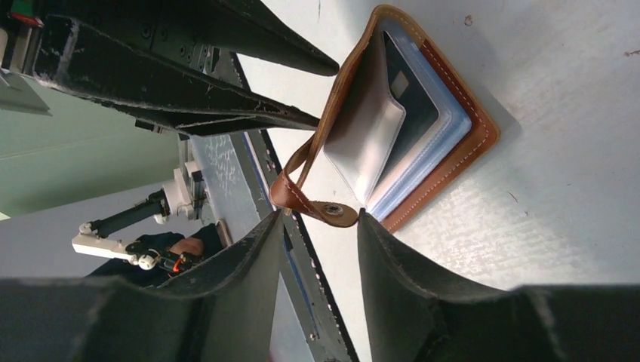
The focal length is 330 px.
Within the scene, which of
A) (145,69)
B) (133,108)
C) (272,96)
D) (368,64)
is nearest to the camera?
(145,69)

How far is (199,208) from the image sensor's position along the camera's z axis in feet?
3.48

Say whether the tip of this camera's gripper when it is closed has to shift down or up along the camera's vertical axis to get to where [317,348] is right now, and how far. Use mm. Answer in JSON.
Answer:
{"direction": "down", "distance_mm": 186}

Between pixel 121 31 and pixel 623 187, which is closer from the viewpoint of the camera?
pixel 623 187

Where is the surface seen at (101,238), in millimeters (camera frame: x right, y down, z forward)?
(-624, 162, 908)

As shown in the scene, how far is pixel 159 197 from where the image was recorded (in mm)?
1063

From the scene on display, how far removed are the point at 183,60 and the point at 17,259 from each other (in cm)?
220.7

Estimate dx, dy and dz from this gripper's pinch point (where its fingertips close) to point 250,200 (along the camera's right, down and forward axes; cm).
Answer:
(-10.5, 1.2, 33.2)

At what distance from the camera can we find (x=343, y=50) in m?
0.21

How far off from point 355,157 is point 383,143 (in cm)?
2.8

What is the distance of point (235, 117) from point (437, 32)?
10.6 cm

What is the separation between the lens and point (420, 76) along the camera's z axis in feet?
0.47

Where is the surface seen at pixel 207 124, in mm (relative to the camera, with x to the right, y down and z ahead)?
(-66, -32, 186)

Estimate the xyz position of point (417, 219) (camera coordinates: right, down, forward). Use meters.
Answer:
(0.055, 0.022, 0.189)

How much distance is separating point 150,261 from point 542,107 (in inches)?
36.43

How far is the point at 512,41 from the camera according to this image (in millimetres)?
118

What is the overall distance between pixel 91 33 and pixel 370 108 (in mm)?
122

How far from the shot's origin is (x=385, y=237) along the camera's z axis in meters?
0.11

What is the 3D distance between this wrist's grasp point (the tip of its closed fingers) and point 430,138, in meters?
0.06

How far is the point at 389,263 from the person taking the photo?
0.09 meters

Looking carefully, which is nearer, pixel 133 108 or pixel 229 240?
pixel 133 108

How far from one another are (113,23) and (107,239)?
1011 millimetres

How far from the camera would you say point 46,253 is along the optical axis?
1.73m

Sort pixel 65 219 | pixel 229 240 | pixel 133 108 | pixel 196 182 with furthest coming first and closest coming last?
pixel 65 219 → pixel 196 182 → pixel 229 240 → pixel 133 108

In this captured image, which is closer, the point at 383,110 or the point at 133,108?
the point at 133,108

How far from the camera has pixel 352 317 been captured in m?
0.30

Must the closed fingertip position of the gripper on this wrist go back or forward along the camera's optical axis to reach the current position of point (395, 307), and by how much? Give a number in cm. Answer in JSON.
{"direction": "back", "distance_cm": 7.9}
